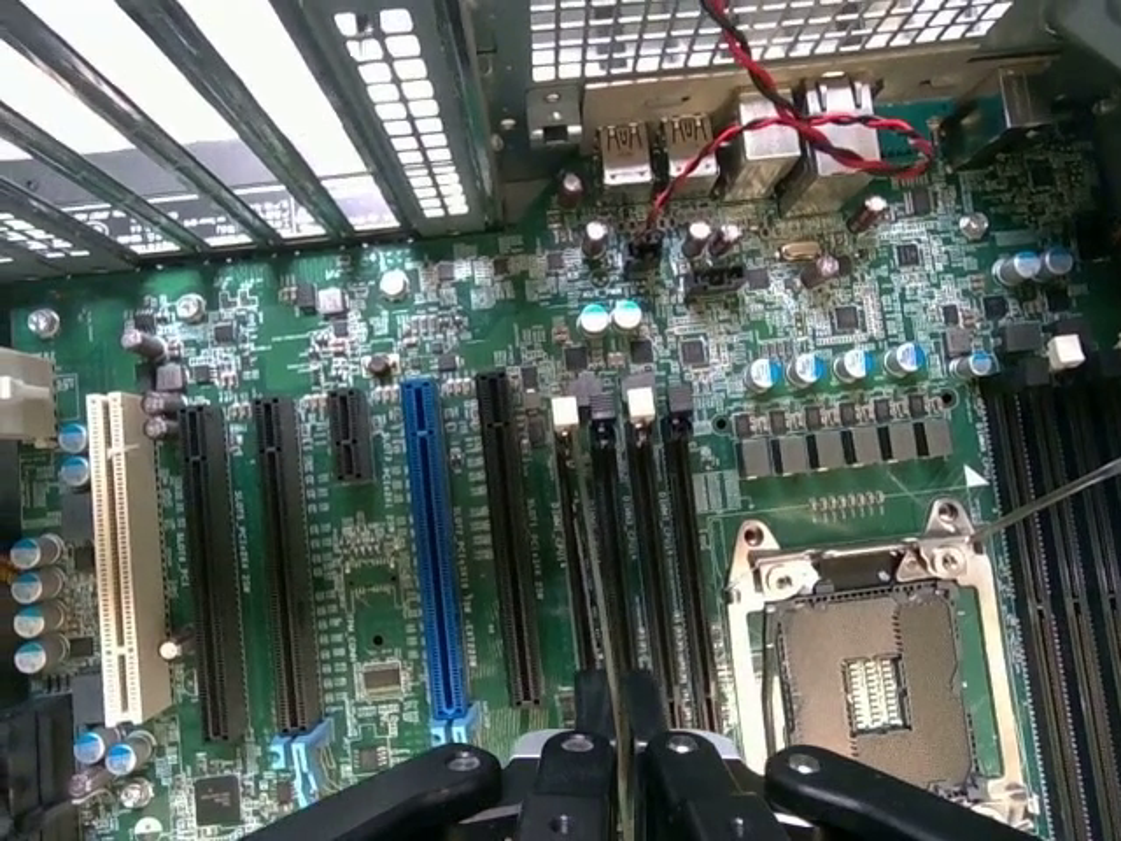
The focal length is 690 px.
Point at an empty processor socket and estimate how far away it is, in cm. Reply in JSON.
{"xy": [860, 675], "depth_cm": 19.0}
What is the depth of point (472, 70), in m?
0.13
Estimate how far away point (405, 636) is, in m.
0.19
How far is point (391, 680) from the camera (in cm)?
19.0
